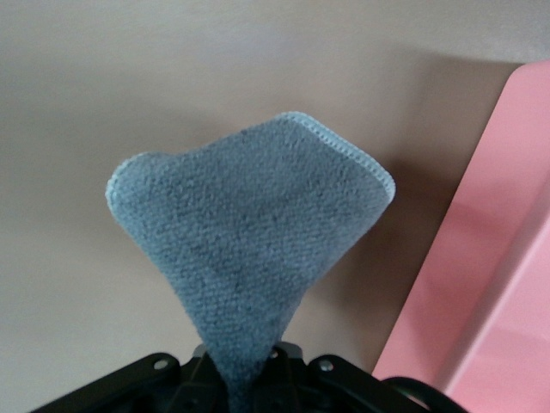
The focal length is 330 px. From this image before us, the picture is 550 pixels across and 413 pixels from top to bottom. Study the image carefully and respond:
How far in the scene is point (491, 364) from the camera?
0.991ft

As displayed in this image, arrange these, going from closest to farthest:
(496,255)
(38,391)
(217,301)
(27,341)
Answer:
(217,301)
(496,255)
(27,341)
(38,391)

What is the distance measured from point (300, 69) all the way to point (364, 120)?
0.06 metres

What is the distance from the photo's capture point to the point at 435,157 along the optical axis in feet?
0.78

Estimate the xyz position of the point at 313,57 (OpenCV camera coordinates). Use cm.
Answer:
(2.4, -10.1, 22.1)

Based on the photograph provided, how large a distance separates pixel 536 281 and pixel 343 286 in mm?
156

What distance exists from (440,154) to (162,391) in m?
0.23

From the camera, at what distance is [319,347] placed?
0.31m

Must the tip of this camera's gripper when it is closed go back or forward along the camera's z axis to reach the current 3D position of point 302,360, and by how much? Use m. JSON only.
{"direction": "back", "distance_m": 0.042}

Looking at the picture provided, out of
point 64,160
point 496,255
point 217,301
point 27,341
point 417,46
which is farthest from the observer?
point 27,341

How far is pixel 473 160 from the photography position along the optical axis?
0.23 m

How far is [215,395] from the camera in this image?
8.9 centimetres

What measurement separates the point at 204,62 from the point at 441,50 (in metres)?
0.16

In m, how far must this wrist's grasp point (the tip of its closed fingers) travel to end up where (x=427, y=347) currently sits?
0.13

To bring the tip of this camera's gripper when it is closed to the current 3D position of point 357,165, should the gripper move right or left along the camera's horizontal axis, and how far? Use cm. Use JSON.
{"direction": "right", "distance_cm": 4.2}

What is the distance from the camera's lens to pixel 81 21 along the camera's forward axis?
0.22 m

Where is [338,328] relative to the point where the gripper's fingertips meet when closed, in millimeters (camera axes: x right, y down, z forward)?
(66, 49, 136)

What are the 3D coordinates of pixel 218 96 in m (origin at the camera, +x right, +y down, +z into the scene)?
(-0.041, -0.079, 0.235)

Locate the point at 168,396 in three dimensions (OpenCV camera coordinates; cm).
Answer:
(-3.5, 6.1, 10.6)

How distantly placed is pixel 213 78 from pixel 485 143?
0.19 metres

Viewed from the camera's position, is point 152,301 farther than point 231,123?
Yes

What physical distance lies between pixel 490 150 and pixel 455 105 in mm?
39

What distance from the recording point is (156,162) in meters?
0.12

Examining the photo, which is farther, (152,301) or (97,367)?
(97,367)

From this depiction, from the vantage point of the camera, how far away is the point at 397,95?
226mm

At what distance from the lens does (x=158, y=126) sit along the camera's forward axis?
0.806 feet

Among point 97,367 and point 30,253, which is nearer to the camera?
point 30,253
